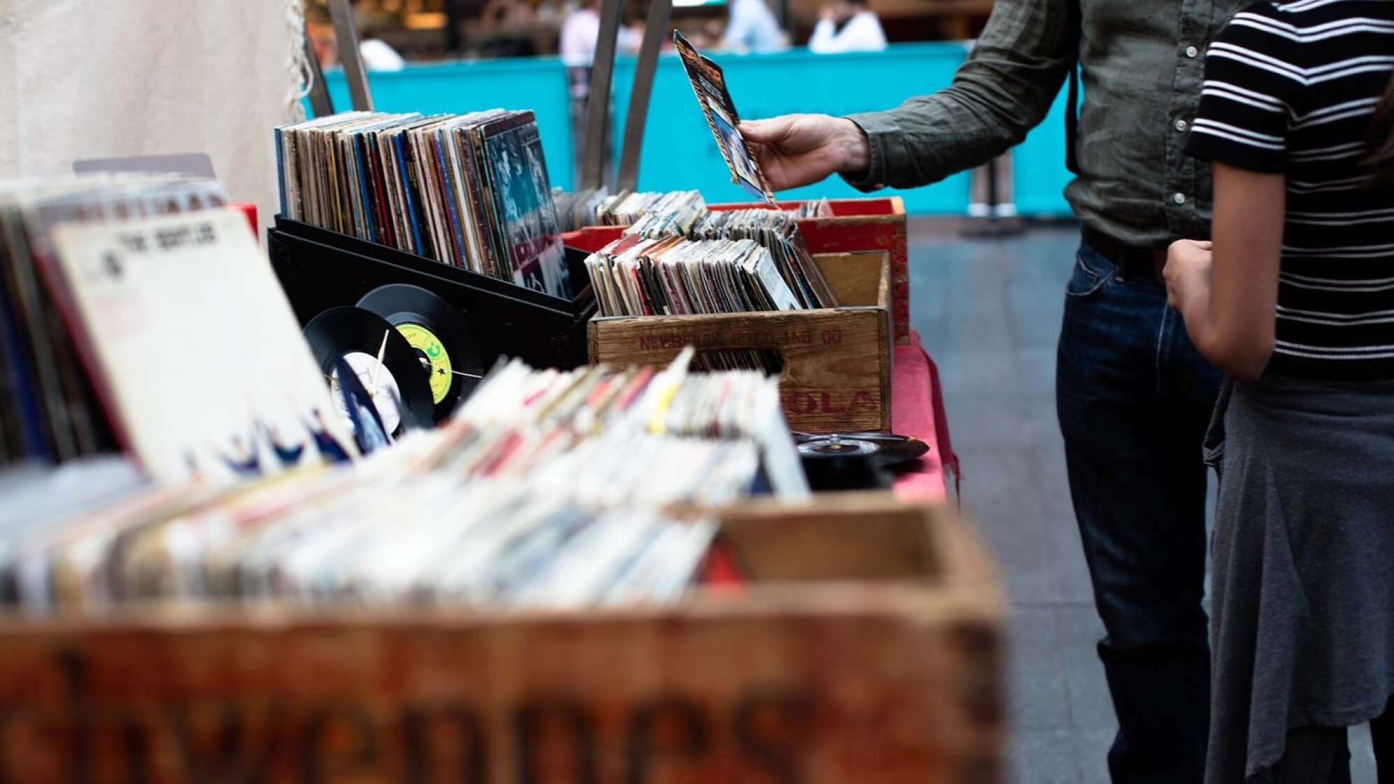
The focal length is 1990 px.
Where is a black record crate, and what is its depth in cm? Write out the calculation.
Pixel: (466, 290)
Edges: (268, 248), (583, 330)
Size in pixels = √((583 - 268)² + (330 - 248)²) = 325 px
Real size ≈ 44.9 cm
Distance = focal length · real size / size in pixels = 1990 · 44.9 / 325 = 274.9 cm
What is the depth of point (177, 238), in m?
1.923
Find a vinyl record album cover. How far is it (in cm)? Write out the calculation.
Pixel: (195, 346)
Edges: (95, 223), (293, 466)
Size in pixels = √((293 - 95)² + (466 - 223)²) = 313 px
Real size ≈ 29.8 cm
Distance = focal length · real size / size in pixels = 1990 · 29.8 / 313 = 189.5 cm
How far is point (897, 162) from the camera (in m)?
3.081
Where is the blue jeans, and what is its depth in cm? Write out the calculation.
Pixel: (1139, 509)
Edges: (1106, 258), (1169, 782)
Size in pixels = √((1169 - 1106)² + (782 - 258)²) = 528 px
Real size ≈ 80.4 cm
Distance = focal length · real size / size in pixels = 1990 · 80.4 / 528 = 303.0 cm
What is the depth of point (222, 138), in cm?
330.7
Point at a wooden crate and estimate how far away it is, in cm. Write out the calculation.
Pixel: (830, 239)
Edges: (570, 233), (907, 247)
Size in pixels = √((907 - 570)² + (247 - 233)²) = 337 px
Real size ≈ 56.1 cm
Distance = focal length · real size / size in pixels = 1990 · 56.1 / 337 = 331.3 cm
